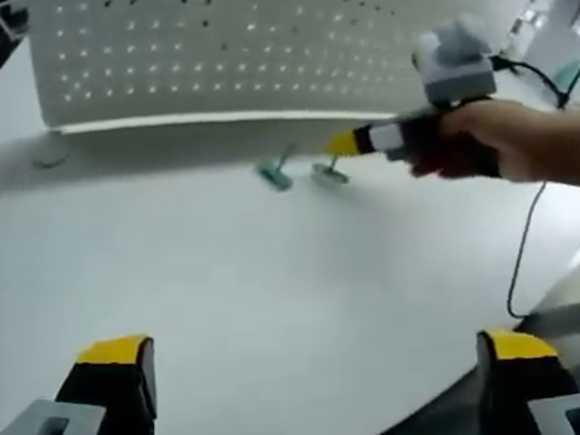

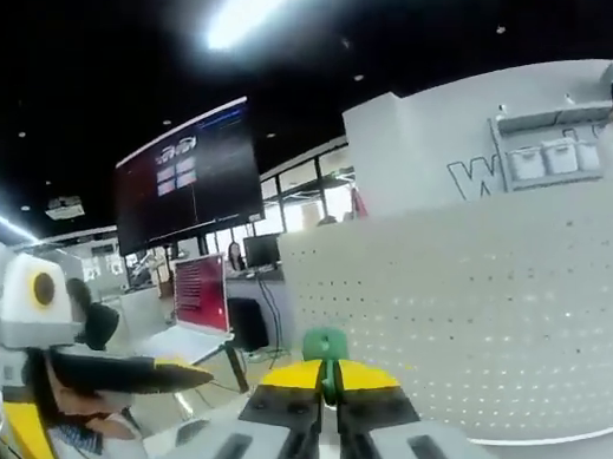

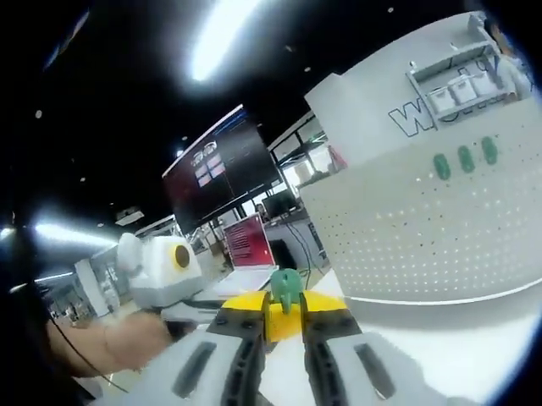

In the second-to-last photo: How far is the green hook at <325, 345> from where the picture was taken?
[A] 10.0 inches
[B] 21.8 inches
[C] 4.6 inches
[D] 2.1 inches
C
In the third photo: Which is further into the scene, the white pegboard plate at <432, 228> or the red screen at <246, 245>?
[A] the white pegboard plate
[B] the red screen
B
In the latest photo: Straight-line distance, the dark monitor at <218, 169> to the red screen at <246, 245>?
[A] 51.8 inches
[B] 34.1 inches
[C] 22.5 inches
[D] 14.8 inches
D
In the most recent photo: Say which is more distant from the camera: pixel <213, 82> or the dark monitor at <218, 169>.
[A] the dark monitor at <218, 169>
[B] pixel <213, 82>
B
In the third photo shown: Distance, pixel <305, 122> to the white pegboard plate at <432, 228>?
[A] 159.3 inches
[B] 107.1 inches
A
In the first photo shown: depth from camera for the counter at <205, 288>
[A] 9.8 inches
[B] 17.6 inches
A
